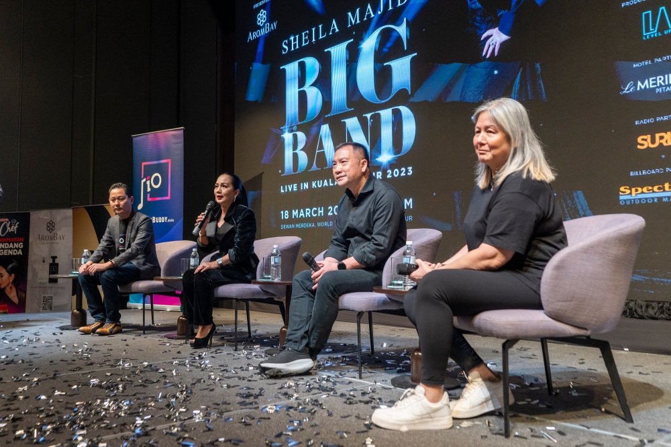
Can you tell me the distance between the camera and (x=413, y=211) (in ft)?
15.9

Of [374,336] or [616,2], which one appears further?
[374,336]

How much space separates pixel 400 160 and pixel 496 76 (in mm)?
1142

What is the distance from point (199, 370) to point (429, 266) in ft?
5.04

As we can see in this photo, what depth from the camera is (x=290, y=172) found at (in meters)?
6.13

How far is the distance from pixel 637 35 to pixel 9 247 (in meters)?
7.03

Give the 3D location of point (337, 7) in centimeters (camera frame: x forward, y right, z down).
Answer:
(568, 3, -235)

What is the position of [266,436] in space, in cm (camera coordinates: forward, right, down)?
(180, -24, 73)

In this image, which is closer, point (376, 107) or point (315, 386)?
point (315, 386)

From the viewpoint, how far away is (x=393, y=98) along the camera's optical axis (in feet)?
16.5

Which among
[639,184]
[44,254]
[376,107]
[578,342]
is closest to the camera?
[578,342]

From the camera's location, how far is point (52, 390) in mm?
2523

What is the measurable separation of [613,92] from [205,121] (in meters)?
5.60

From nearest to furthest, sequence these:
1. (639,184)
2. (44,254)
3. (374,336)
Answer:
(639,184)
(374,336)
(44,254)

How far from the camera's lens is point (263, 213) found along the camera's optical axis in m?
6.46

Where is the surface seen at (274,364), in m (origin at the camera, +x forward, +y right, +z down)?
(2.69, -0.31, 0.72)

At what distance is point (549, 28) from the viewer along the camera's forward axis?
13.1 feet

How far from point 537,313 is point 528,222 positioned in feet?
1.07

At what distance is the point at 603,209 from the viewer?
370cm

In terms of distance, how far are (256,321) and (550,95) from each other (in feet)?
11.9

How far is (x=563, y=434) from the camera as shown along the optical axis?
1.80 meters

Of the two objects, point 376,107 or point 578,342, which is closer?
point 578,342

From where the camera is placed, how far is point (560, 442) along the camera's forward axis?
5.65ft
